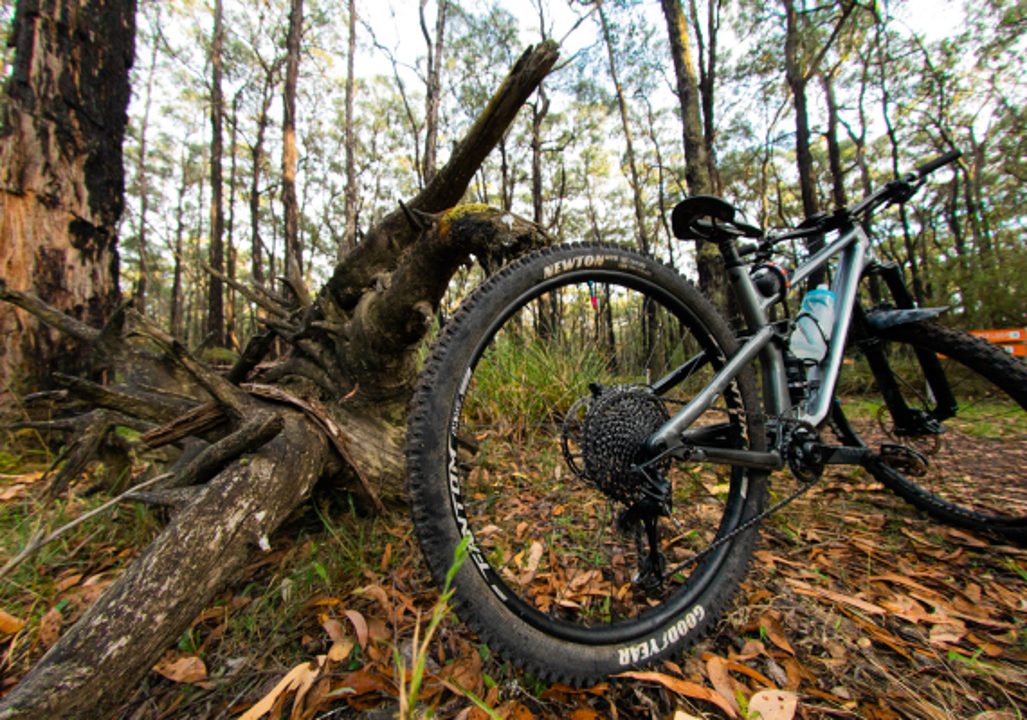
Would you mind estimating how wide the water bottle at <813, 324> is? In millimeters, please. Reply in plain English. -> The estimated width of the water bottle at <813, 324> is 83 mm.
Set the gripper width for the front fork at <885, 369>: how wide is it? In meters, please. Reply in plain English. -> Side to side, the width of the front fork at <885, 369> is about 0.164 m.
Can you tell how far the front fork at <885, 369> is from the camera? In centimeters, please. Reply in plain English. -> The front fork at <885, 369> has a depth from the camera of 130.2 cm.
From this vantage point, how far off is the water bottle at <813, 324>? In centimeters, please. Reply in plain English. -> The z-distance from the camera to the water bottle at <813, 324> is 116.9 cm.
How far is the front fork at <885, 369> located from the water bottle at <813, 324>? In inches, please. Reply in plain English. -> A straight line from the front fork at <885, 369> to the water bottle at <813, 324> would be 12.6 in long.
